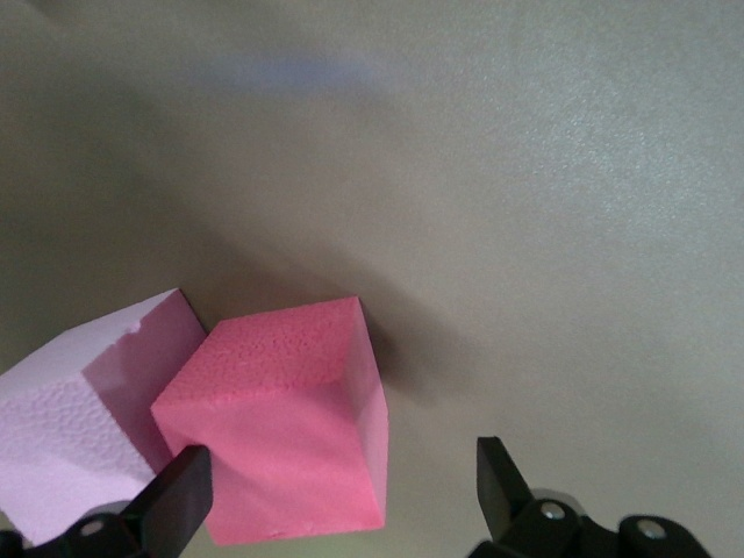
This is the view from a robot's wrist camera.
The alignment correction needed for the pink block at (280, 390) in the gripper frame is 0.017 m left and 0.031 m up.
